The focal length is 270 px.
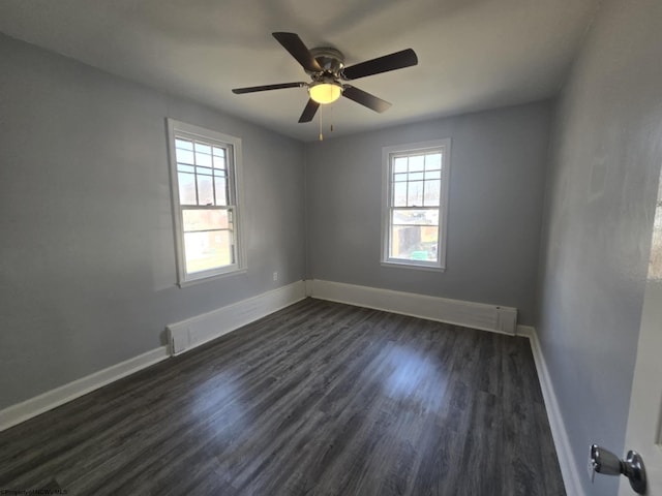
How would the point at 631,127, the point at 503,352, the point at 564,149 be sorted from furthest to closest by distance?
the point at 503,352 → the point at 564,149 → the point at 631,127

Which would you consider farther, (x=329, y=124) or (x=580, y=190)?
(x=329, y=124)

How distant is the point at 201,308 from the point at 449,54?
3351 millimetres

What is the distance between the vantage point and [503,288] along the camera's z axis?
3.25 meters

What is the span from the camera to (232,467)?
61.9 inches

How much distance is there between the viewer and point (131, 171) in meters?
2.46

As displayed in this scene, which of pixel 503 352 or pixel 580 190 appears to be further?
pixel 503 352

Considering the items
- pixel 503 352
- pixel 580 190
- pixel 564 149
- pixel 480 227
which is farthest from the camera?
pixel 480 227

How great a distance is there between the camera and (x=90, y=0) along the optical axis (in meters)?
1.56

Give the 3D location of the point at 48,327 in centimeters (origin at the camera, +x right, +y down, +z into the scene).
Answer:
(-211, 59, 205)

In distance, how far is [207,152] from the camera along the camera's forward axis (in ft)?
10.3

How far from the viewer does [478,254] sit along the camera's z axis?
3371 millimetres

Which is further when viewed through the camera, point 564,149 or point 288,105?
point 288,105

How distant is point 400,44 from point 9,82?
2675 mm

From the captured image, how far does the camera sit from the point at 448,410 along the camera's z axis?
6.61 ft

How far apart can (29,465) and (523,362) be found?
3760mm

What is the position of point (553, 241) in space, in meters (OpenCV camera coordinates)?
(1.91, -0.06, 2.35)

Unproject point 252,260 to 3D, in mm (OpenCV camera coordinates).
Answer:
(-1064, 176, 3734)

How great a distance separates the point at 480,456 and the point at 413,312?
2229 millimetres

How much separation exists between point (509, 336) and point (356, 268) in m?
2.13

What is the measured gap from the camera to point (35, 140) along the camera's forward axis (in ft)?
6.40

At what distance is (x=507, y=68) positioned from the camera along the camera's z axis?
2.27 metres

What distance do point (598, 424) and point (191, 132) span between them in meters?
3.70
